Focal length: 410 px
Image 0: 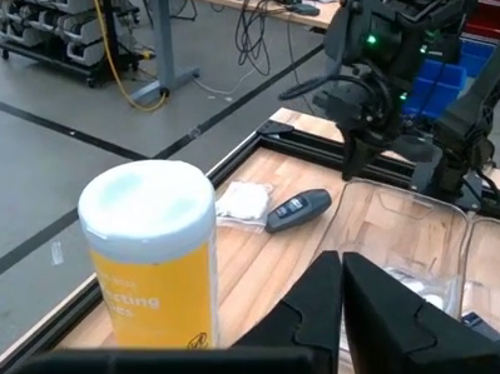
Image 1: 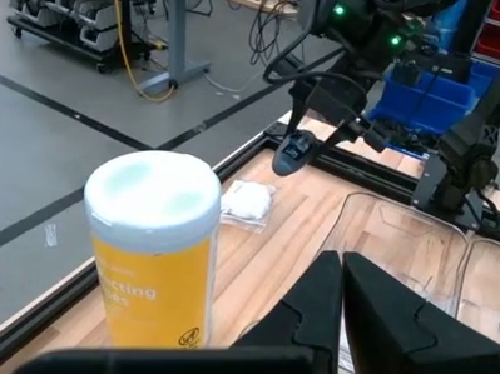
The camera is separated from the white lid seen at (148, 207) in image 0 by 0.33 m.
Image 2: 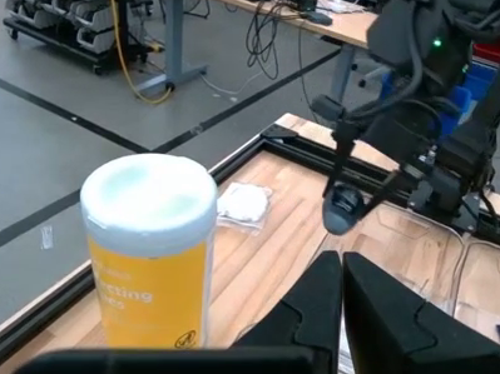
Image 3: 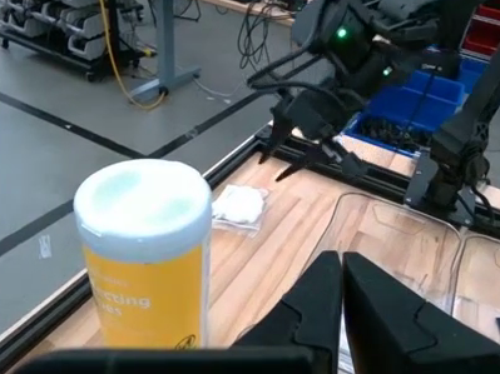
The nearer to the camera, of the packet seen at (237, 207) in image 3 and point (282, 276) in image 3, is point (282, 276) in image 3.
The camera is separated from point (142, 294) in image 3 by 0.34 m.
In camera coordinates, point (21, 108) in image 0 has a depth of 2.70 m.
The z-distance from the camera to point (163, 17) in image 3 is 2.74 m.
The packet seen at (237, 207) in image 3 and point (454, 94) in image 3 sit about 2.31 m from each other.
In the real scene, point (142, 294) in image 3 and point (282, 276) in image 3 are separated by 0.26 m, point to point.
